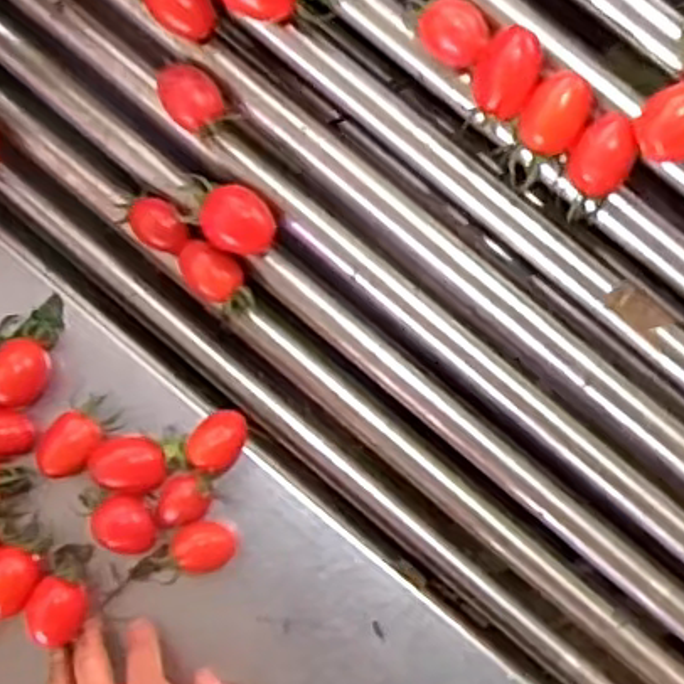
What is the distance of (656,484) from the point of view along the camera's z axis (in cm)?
46.5

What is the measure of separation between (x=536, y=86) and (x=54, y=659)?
1.133 ft

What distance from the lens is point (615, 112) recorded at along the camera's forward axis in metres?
0.414

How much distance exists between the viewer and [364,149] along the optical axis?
46.7 cm

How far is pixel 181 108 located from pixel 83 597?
24.0 centimetres

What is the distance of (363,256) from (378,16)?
0.356 ft

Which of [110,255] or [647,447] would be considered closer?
[647,447]

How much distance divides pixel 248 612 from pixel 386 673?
0.075m

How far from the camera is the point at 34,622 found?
0.450 metres

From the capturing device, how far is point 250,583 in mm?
487

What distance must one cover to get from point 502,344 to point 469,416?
0.042m

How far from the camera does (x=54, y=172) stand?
50.6 cm

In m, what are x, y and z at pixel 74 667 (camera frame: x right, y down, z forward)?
(-0.129, 0.157, 0.455)

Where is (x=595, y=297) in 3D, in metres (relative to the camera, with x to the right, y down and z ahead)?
(0.112, -0.019, 0.443)

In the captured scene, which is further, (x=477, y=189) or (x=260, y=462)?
(x=260, y=462)

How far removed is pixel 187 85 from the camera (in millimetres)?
458

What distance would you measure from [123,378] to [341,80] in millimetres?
183

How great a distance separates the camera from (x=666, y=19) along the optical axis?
1.331 feet

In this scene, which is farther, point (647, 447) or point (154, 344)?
point (154, 344)

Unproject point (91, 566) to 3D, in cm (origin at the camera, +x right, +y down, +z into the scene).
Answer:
(-12.6, 11.3, 47.9)

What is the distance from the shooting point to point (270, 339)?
501 mm
